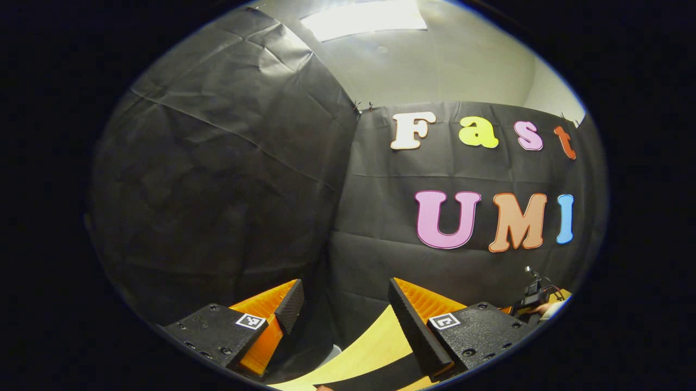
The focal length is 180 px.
Depth-wise, which is further back, the black cloth wall at column 217, row 179 or point column 338, row 325?

Point column 338, row 325.

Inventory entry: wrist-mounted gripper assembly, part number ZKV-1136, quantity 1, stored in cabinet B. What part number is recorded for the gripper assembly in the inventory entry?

The recorded part number is ZKV-1136.

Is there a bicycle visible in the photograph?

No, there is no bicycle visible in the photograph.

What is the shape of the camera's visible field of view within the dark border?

Roughly oval

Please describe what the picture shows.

The picture shows a fisheye view of two black and orange gripper fingers in front of black sheeting, on which colourful letters are displayed beneath a bright ceiling light.

From where the camera sits, does point column 293, row 90 lie nearer than point column 372, row 285? Yes or no?

Yes.

